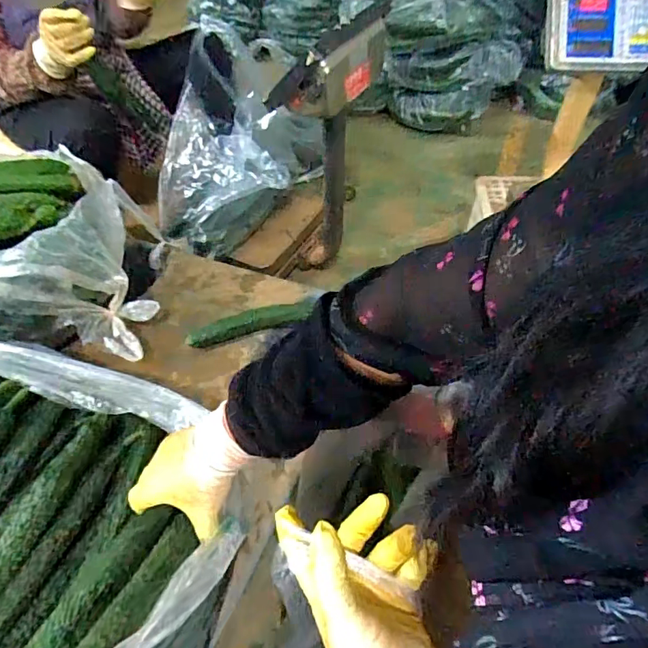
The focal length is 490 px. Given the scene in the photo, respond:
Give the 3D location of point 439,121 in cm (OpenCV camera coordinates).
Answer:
(41.5, -72.7, 173.2)

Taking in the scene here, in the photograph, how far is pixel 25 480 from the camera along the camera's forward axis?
20.50 inches

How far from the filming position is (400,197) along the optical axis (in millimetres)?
1462

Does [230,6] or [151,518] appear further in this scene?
[230,6]

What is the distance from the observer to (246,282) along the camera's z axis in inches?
36.53

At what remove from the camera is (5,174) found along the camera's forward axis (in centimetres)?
85.0

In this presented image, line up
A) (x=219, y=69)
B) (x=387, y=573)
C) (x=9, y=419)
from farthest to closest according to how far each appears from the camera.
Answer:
(x=219, y=69)
(x=9, y=419)
(x=387, y=573)

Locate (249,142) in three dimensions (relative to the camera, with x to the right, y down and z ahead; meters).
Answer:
(-0.160, -0.396, 1.060)

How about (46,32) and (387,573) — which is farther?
(46,32)

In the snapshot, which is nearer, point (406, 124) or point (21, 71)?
point (21, 71)

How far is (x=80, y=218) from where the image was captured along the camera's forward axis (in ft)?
2.393

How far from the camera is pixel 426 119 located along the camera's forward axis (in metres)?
1.731

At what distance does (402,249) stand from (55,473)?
1011mm

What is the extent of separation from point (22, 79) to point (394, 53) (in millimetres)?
1173

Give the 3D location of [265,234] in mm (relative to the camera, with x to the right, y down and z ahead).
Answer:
(-135, -209, 1131)

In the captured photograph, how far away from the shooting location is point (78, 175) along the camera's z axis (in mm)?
907

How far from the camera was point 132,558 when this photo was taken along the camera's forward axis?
46.2 centimetres

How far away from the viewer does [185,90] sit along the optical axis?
3.517ft

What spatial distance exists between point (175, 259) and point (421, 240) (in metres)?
0.688

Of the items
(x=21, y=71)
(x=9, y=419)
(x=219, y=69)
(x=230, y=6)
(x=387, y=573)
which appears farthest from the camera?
(x=230, y=6)

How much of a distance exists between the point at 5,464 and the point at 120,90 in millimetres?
808

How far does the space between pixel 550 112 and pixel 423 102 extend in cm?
55.3

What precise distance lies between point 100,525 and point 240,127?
87.6 cm
